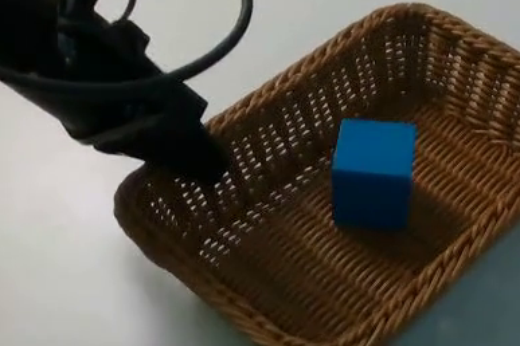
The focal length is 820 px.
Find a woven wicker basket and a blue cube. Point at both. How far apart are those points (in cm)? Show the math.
Woven wicker basket: pixel (320, 294), depth ≈ 54.8 cm
Blue cube: pixel (374, 154), depth ≈ 54.2 cm
Offset across the image ≈ 9.9 cm
Depth offset = 54.8 - 54.2 = 0.6 cm
Total distance = √(offset across the image² + depth offset²) = √(9.9² + 0.6²) = 9.9 cm
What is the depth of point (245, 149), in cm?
57.4
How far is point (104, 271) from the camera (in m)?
0.580
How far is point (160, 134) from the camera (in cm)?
45.2
